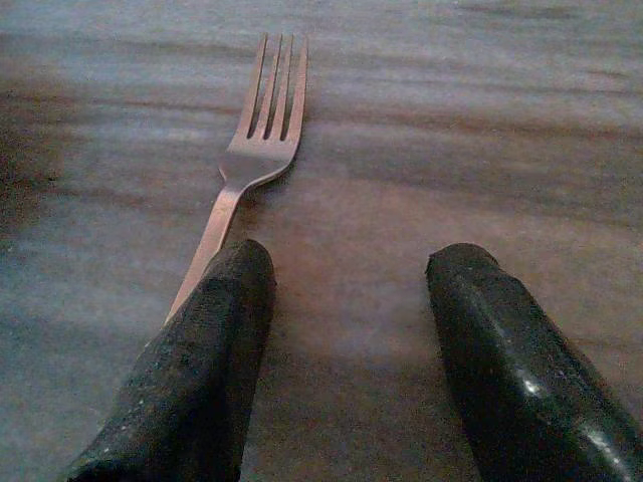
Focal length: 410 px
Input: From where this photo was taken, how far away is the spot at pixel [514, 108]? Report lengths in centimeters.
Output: It's roughly 13.1 centimeters from the lens.
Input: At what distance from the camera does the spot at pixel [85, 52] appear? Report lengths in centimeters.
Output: About 17.4 centimeters from the camera.
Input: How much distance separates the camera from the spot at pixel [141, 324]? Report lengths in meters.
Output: Approximately 0.100 meters.
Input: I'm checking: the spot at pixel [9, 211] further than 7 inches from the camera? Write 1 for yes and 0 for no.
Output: 0
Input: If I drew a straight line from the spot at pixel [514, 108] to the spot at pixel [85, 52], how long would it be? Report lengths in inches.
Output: approx 6.8 inches
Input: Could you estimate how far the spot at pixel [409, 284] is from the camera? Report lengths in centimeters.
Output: Its depth is about 10.1 centimeters.
